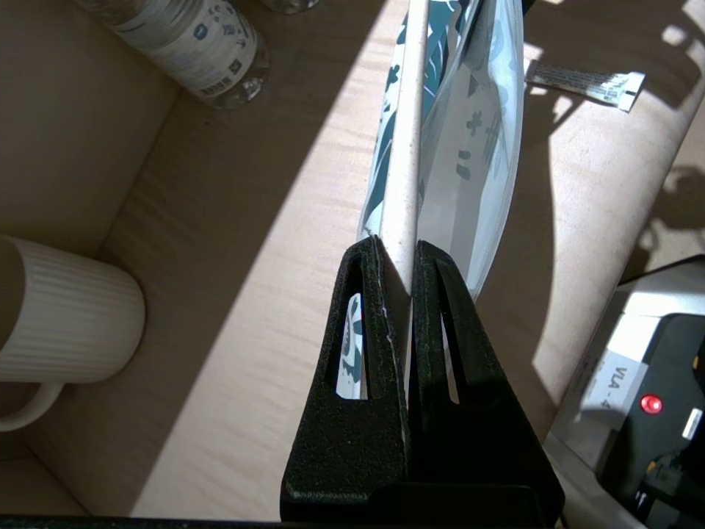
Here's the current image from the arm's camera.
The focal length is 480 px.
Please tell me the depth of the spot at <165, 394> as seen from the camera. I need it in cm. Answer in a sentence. I'd say 33.1 centimeters.
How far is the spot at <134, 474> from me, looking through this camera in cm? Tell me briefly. Roughly 32.0 centimeters from the viewpoint.
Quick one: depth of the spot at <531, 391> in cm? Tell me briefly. Looks like 25.2 centimeters.
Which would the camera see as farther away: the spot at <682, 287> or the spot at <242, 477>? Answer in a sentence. The farther one is the spot at <682, 287>.
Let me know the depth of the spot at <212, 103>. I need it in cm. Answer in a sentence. The spot at <212, 103> sits about 36.5 centimeters away.
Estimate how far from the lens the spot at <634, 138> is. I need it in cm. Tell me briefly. 26.1 centimeters from the camera.
